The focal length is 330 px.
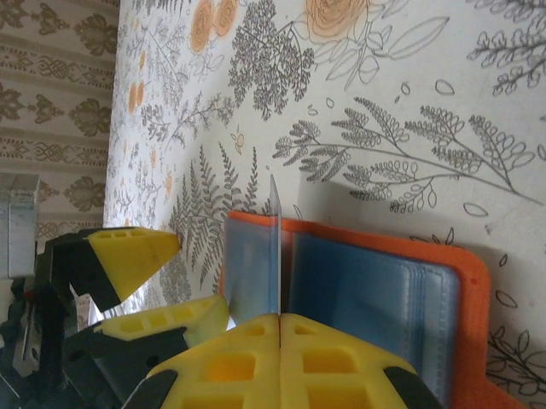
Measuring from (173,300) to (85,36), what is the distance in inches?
20.58

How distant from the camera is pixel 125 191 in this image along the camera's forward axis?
43.7 centimetres

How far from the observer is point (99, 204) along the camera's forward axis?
0.64 metres

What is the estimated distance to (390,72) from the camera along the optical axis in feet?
0.37

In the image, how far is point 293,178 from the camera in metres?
0.15

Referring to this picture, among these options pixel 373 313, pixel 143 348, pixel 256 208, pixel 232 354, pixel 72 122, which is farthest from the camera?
pixel 72 122

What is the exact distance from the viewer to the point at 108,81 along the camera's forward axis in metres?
0.60

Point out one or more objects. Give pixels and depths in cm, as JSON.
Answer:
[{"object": "card holder", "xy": [475, 295], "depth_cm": 8.2}]

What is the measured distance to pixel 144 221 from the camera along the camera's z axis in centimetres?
35.5

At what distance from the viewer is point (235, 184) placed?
19.7 centimetres

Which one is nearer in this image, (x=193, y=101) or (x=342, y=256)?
(x=342, y=256)

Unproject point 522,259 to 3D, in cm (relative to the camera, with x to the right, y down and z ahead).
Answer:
(6.0, 1.3, 8.0)

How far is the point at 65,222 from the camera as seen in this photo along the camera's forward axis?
0.61 metres

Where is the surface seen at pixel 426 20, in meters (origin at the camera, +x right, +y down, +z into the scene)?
(0.047, -0.057, 0.103)

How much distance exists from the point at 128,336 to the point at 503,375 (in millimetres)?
136

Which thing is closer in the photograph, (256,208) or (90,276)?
(256,208)

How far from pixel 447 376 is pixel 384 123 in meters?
0.08

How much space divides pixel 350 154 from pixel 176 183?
0.622ft
